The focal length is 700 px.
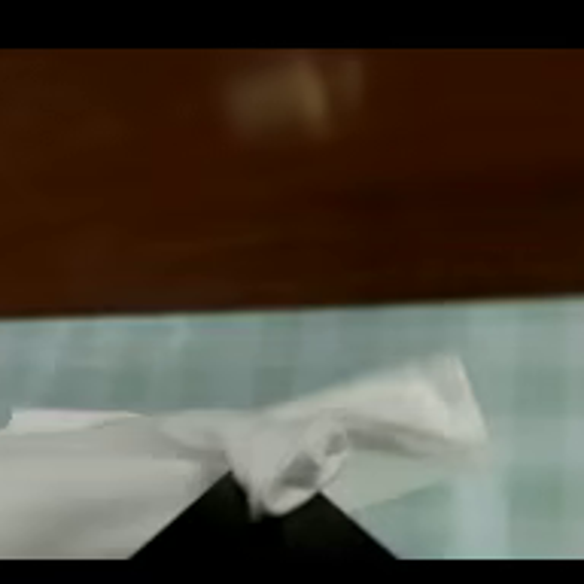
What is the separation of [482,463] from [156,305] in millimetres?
352

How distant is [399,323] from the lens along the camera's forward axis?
2.039 ft

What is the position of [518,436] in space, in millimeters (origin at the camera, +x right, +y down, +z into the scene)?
(178, 114, 554)

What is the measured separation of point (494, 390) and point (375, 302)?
13.4cm

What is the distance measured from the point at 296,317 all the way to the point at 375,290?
0.260ft

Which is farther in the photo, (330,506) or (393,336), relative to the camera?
(393,336)

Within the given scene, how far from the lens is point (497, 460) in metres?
0.552

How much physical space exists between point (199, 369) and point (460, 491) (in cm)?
26.4

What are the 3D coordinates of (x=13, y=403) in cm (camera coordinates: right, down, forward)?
(-29.2, 11.6, 71.2)

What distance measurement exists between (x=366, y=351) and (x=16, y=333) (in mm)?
394

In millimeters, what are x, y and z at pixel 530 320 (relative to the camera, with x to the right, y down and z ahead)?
(198, 25, 591)

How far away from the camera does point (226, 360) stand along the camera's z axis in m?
0.661

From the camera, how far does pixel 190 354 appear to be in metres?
0.676

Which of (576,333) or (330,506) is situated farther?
(576,333)

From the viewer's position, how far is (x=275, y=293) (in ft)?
2.160

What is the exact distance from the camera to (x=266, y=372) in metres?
0.642

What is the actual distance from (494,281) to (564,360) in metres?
0.084

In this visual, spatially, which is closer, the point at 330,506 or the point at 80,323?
the point at 330,506

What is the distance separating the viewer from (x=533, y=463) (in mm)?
543

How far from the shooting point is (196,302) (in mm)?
696

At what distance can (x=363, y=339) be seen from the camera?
627mm
